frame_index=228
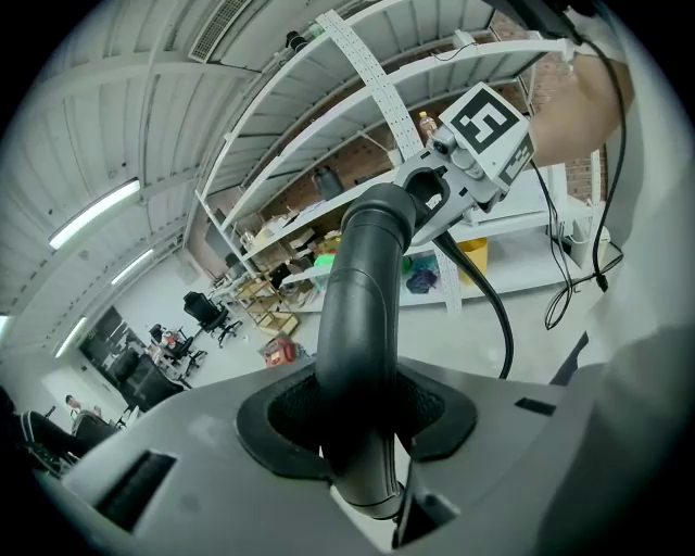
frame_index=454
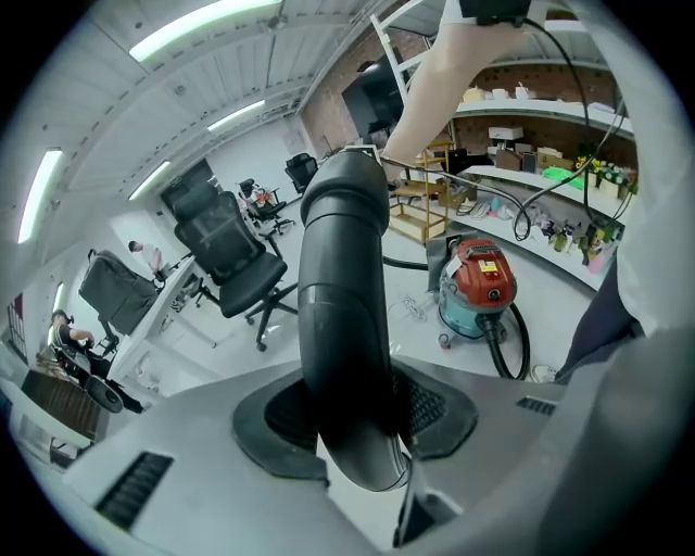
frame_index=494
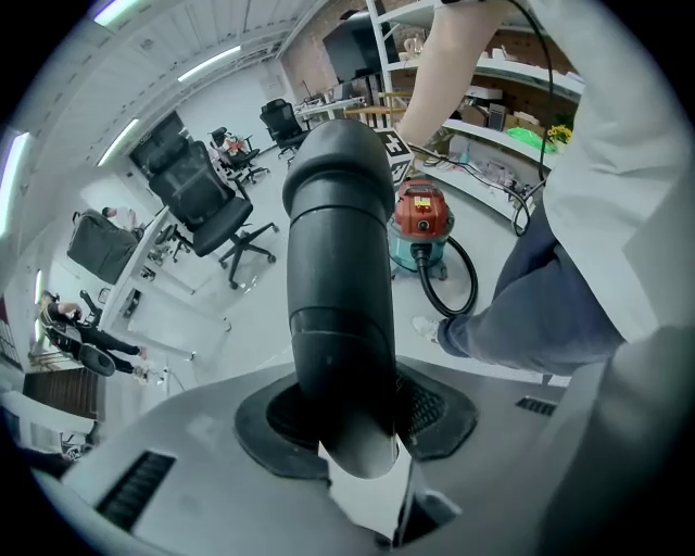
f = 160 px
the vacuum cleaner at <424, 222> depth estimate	0.6 metres
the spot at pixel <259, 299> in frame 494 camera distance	1.1 metres
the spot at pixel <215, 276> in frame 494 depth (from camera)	1.3 metres
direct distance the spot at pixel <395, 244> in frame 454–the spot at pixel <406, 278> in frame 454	0.5 metres
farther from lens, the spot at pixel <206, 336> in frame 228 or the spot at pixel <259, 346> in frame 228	the spot at pixel <206, 336> in frame 228
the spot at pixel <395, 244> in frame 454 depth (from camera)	1.5 metres
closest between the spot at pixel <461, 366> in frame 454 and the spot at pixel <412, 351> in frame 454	the spot at pixel <461, 366> in frame 454
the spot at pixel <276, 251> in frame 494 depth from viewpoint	1.3 metres
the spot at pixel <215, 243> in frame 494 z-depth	0.9 metres
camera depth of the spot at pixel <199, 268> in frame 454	1.0 metres
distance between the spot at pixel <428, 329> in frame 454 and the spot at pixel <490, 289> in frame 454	0.5 metres
